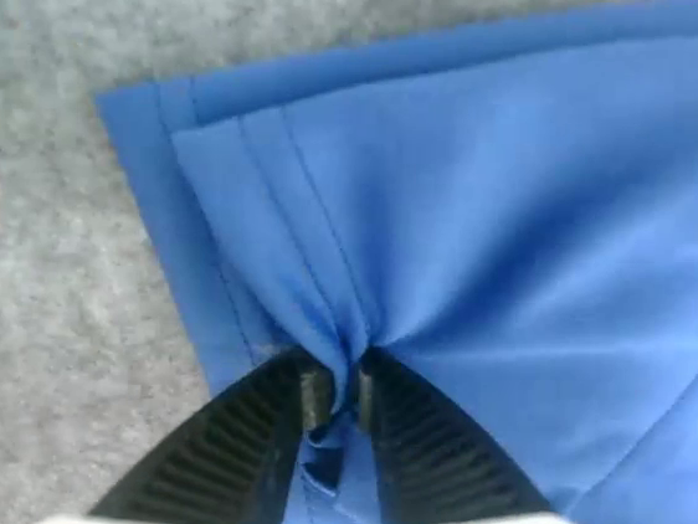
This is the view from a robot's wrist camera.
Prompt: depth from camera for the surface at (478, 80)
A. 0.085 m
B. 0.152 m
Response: A. 0.085 m

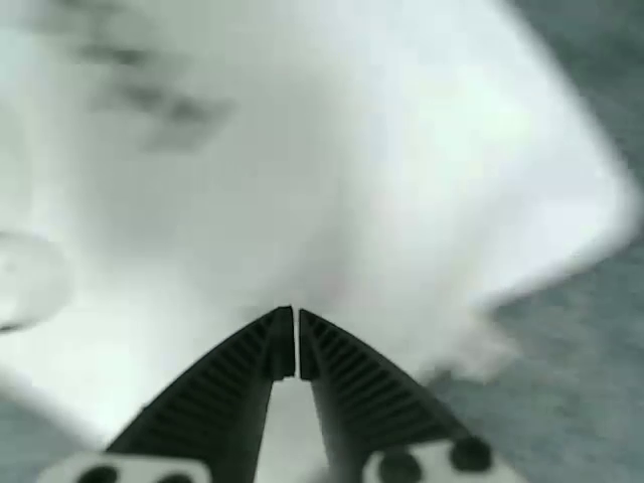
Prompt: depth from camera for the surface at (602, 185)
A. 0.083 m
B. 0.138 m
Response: B. 0.138 m

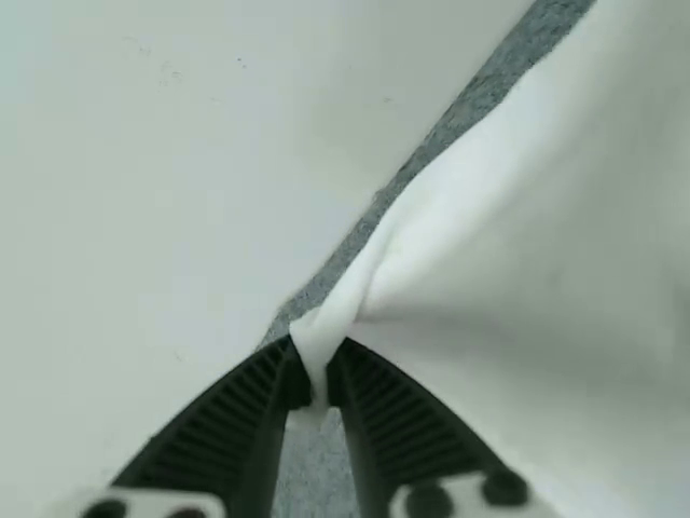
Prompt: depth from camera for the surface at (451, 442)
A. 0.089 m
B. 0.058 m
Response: A. 0.089 m

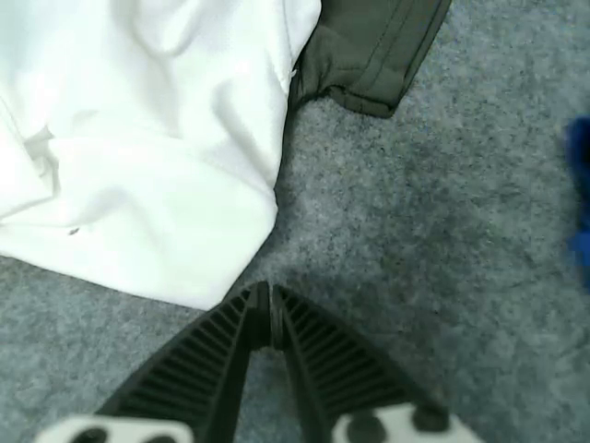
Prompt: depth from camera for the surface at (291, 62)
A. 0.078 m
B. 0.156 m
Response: B. 0.156 m

